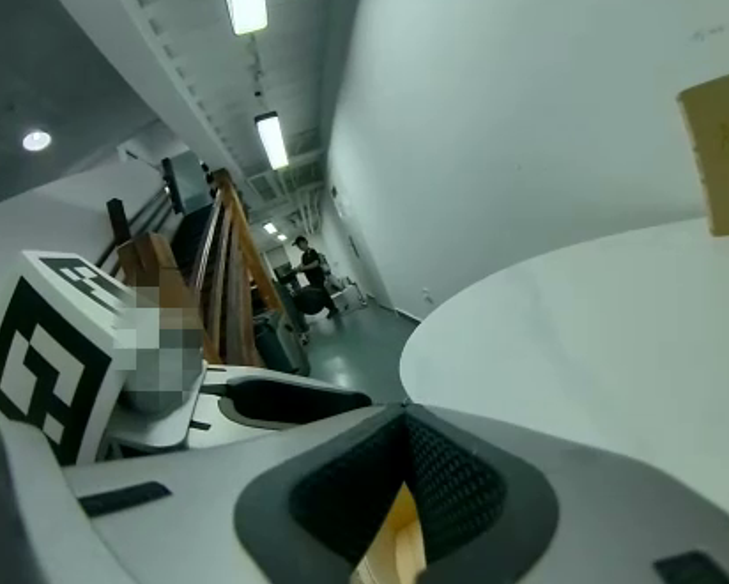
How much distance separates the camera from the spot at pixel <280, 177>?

approx. 151.4 in

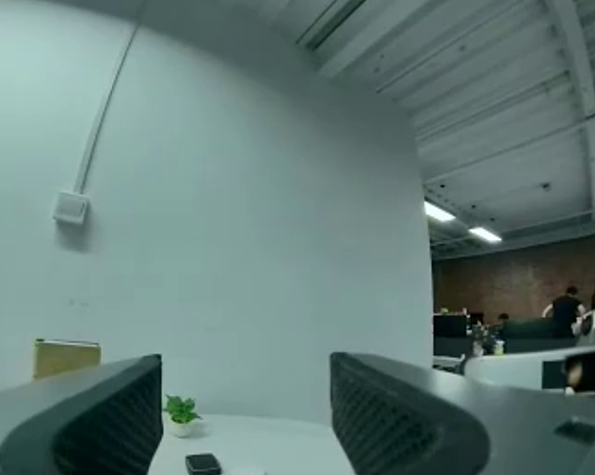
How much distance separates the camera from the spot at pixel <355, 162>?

approx. 60.2 in

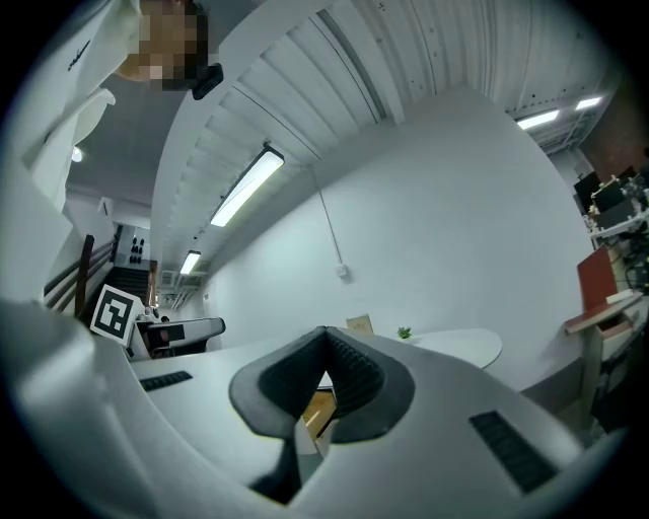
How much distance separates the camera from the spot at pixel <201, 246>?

approx. 102.6 in

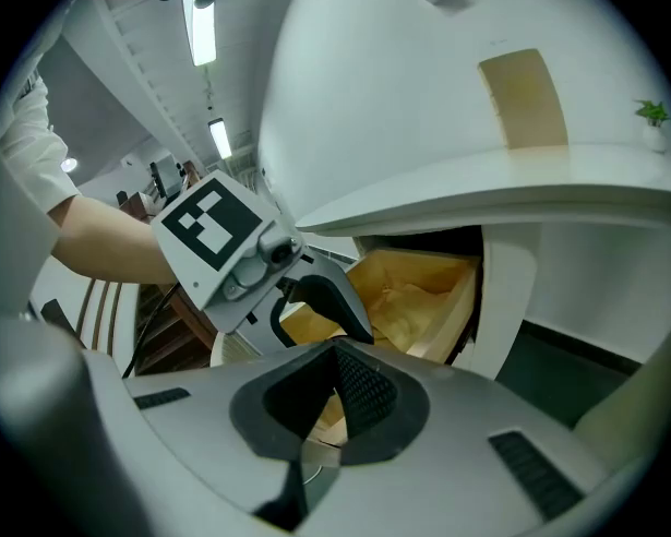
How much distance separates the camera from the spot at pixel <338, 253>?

approx. 83.6 in

